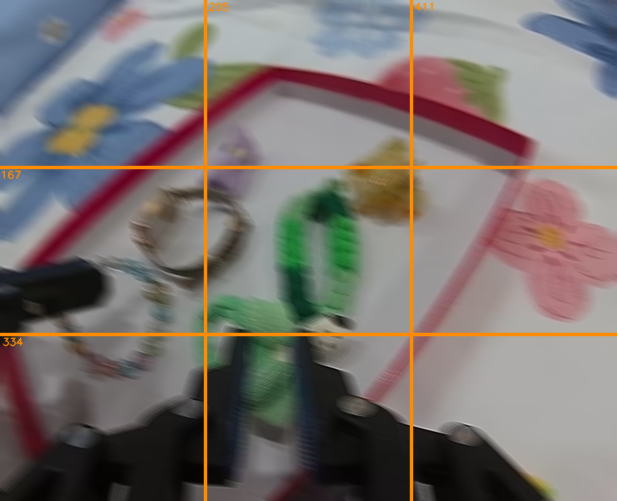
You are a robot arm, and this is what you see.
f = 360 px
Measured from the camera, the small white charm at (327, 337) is 13.6 centimeters away.
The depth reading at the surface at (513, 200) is 17.3 centimeters.
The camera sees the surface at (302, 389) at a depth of 9.4 centimeters.
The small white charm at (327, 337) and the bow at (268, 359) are 2.5 centimeters apart.
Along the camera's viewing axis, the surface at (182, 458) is 6.3 centimeters out.
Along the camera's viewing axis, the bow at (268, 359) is 12.4 centimeters out.
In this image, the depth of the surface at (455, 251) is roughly 16.4 centimeters.
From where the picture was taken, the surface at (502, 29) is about 24.0 centimeters away.
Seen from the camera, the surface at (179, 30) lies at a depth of 35.3 centimeters.
